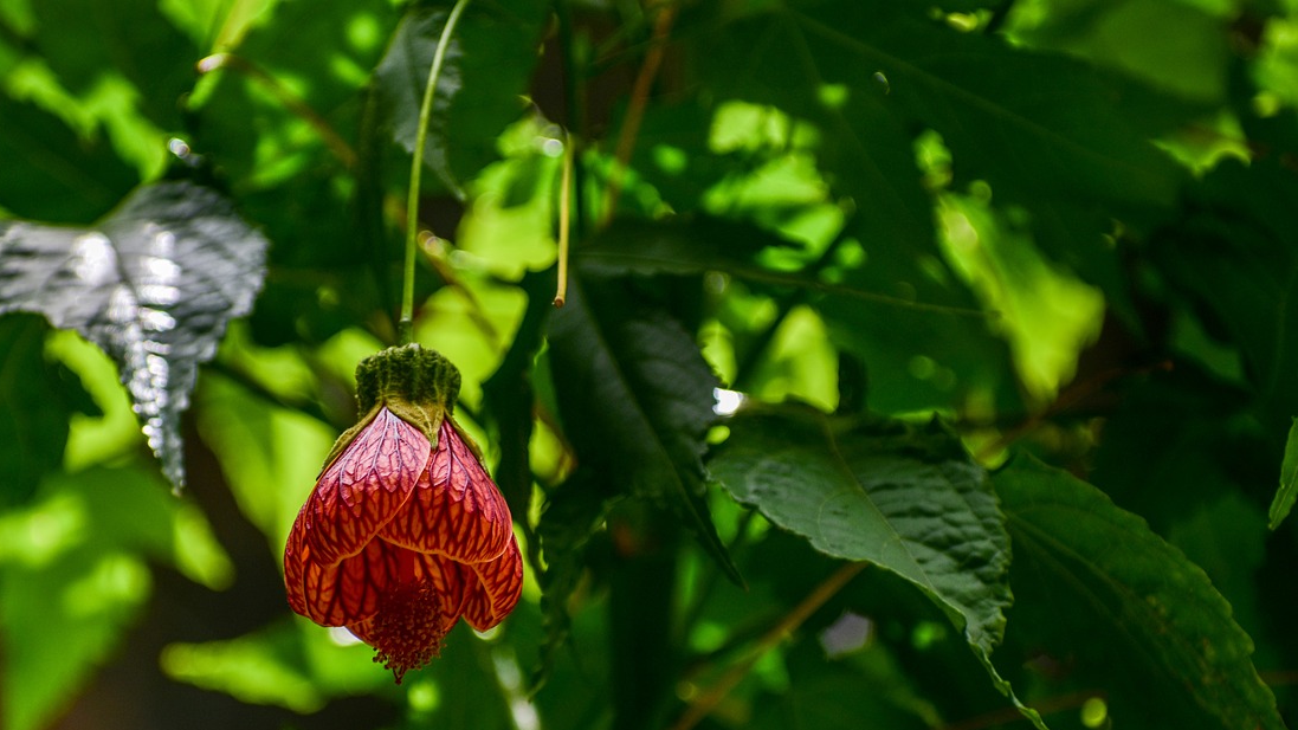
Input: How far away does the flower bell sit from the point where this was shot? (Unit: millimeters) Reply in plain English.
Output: It's 241 millimetres away.
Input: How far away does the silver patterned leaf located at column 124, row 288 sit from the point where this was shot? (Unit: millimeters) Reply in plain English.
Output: It's 249 millimetres away.
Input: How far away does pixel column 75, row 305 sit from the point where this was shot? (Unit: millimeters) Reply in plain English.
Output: It's 247 millimetres away.
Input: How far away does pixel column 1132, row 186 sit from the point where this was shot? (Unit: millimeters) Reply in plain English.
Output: It's 293 millimetres away.
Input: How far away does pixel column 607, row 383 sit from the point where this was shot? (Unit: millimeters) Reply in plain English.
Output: It's 254 millimetres away.
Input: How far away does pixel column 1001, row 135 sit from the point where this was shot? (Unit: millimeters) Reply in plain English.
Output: It's 294 millimetres away.
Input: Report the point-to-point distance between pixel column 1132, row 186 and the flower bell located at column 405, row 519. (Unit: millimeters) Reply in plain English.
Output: Roughly 132 millimetres.
